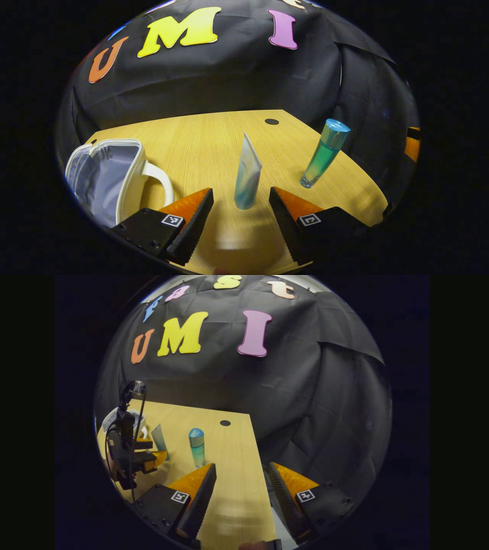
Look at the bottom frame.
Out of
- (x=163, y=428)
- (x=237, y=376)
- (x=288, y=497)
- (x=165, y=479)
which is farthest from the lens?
(x=237, y=376)

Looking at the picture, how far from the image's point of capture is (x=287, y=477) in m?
0.10

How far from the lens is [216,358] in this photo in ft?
2.23

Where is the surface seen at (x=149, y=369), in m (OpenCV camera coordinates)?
(-0.623, -0.344, 0.633)

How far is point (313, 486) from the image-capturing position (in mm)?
82

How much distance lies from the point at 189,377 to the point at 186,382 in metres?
0.04

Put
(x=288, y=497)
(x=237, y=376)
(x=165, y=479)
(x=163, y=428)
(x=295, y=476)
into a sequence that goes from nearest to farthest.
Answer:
(x=288, y=497)
(x=295, y=476)
(x=165, y=479)
(x=163, y=428)
(x=237, y=376)

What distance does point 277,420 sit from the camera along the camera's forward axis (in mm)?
884

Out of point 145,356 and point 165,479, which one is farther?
point 145,356

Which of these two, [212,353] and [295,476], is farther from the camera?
[212,353]

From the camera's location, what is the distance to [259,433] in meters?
0.92

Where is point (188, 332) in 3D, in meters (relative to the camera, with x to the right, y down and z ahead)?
(-0.337, -0.567, 0.591)

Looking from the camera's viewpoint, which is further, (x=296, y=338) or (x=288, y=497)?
(x=296, y=338)

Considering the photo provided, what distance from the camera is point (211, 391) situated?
2.522 feet

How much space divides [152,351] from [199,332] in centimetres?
33.7

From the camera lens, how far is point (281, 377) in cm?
76.5

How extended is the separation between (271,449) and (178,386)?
2.868ft

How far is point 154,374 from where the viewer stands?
0.67 m

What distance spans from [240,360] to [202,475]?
724 mm

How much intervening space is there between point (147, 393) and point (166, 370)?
0.23m

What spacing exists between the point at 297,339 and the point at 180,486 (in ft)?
3.08

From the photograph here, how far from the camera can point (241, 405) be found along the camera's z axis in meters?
0.82

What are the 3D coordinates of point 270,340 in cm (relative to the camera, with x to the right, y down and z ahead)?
(15.8, -49.6, 66.0)
